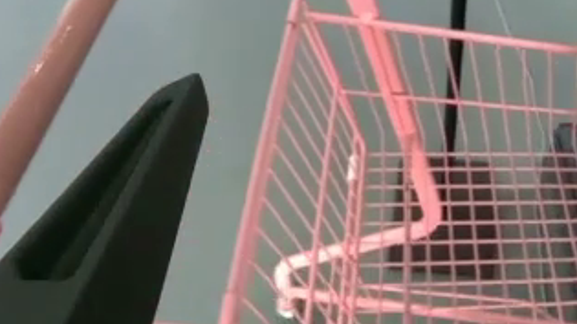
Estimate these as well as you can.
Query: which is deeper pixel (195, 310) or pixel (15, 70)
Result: Pixel (15, 70).
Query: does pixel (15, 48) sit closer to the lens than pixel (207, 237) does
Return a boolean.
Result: False
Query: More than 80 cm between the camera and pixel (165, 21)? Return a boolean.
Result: True
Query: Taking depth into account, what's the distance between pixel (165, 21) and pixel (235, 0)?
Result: 21 cm.
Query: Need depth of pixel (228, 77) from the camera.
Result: 168 cm.
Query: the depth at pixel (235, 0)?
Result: 188 cm.
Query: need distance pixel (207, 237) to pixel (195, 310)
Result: 17 cm.
